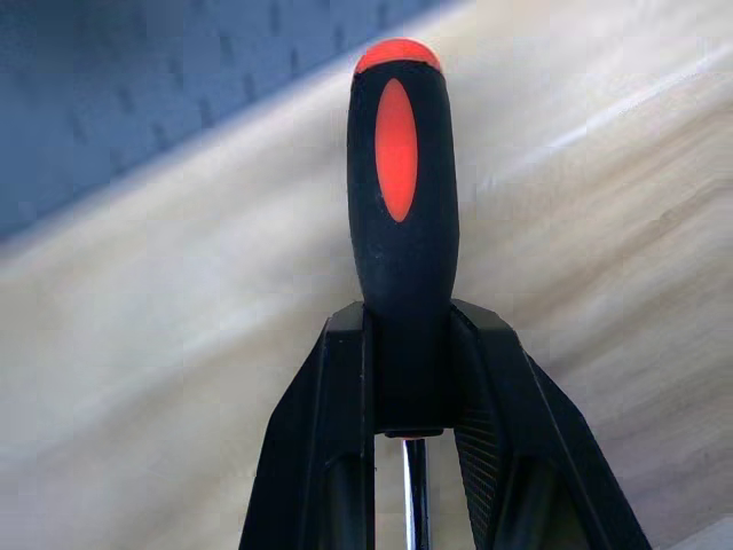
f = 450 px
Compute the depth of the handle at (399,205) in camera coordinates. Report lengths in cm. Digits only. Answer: 8.4
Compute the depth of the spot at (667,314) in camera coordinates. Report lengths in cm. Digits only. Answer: 14.5
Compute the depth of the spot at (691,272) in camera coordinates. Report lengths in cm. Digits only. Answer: 14.8
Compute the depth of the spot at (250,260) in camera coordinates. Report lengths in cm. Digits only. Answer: 17.5
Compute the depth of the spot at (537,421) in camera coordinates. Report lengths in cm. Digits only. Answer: 6.3
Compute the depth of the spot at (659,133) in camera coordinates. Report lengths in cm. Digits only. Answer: 16.8
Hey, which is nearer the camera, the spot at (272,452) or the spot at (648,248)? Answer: spot at (272,452)
